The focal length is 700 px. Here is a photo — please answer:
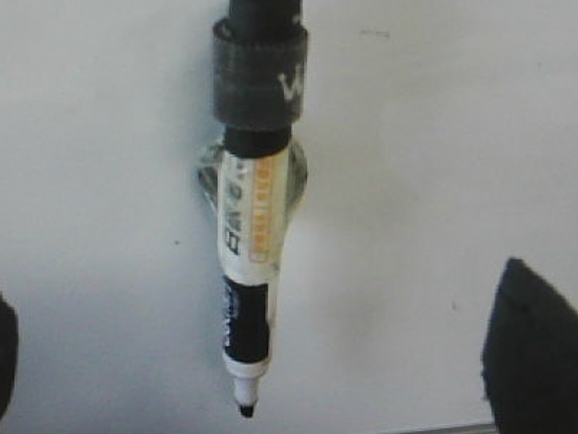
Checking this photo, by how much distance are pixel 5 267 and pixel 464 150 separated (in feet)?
0.464

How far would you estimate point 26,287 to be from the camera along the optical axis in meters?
0.221

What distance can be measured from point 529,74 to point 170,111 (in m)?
0.095

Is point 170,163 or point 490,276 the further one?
point 490,276

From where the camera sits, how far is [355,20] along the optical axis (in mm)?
176

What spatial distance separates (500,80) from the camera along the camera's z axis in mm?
187

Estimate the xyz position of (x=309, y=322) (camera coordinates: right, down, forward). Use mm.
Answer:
(6, 34, 235)

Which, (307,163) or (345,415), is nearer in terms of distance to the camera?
(307,163)

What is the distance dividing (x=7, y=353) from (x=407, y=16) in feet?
0.400

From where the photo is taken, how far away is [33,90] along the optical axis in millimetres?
182

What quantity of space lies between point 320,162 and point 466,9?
5.5 cm

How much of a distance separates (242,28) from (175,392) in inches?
5.89

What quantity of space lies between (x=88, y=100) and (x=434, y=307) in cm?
12.6

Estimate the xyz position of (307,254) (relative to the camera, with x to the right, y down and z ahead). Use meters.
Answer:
(0.006, 0.011, 0.218)

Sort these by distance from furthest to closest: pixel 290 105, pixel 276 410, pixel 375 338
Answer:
pixel 276 410 → pixel 375 338 → pixel 290 105

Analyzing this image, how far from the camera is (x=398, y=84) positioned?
0.186m

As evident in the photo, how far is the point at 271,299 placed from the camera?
20.1cm

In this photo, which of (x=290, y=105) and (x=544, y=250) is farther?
(x=544, y=250)

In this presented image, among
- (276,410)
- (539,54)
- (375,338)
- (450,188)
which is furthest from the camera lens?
(276,410)

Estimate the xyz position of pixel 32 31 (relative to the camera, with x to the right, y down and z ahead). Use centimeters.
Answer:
(-6.4, -4.7, 17.3)

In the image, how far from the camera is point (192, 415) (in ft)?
0.857

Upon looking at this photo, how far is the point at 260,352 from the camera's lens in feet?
0.689

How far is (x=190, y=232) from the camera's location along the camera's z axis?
0.211 metres
